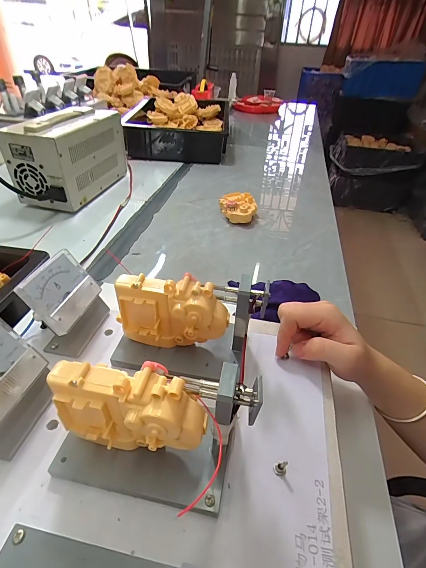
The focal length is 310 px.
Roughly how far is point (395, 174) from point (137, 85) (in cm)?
188.3

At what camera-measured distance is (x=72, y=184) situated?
0.623 m

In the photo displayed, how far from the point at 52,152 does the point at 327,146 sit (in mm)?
2494

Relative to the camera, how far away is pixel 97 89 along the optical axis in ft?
4.045

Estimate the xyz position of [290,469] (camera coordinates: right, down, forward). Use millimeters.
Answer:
(57, 136, 226)

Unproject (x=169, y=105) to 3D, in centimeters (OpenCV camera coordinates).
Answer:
(-14.8, -60.9, 105.6)

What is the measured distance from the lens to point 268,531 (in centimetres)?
19.8

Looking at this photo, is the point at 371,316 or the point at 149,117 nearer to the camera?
the point at 149,117

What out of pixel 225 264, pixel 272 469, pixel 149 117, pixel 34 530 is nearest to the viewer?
pixel 34 530

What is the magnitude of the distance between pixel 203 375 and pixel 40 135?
541mm

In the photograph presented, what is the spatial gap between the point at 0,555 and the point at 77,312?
6.84 inches

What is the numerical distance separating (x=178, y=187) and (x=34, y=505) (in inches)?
27.78

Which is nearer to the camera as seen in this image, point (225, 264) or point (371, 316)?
point (225, 264)

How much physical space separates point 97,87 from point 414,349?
176.0 cm

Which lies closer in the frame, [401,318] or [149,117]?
[149,117]

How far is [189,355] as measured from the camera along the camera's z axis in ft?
0.955

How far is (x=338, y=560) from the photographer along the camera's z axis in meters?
0.188

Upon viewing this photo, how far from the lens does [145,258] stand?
0.548 metres

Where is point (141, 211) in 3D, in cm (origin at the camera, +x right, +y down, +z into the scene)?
(-15.6, -15.7, 67.2)

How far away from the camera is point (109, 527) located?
0.197 meters

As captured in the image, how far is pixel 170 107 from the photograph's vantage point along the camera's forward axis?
1.054 meters

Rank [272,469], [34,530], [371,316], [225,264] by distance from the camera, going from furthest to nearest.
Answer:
[371,316], [225,264], [272,469], [34,530]

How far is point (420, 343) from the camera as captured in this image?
1.429 metres
